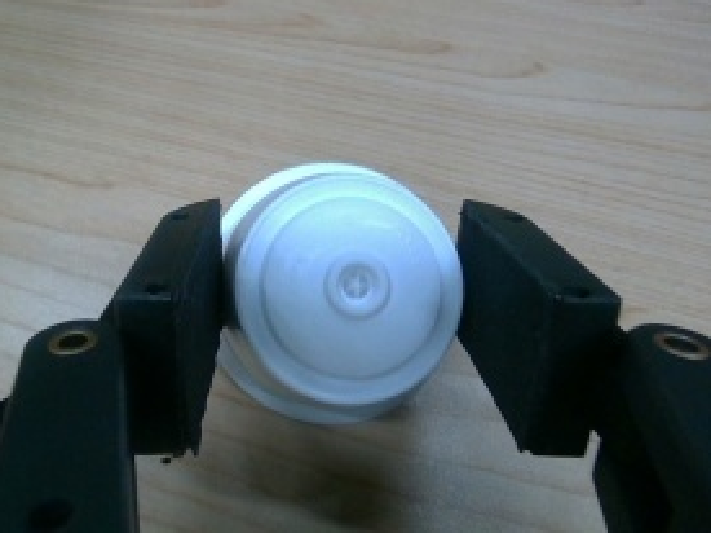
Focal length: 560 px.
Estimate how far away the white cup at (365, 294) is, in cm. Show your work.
Real size ≈ 3.6 cm
Endpoints: (231, 290), (461, 298)
Size in pixels = √((461 − 231)² + (298 − 290)²) = 230 px
Distance = focal length × real size / size in pixels = 560 × 3.6 / 230 = 8.8 cm
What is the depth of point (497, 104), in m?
0.182
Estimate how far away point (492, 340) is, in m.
0.085
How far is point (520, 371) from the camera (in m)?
0.076
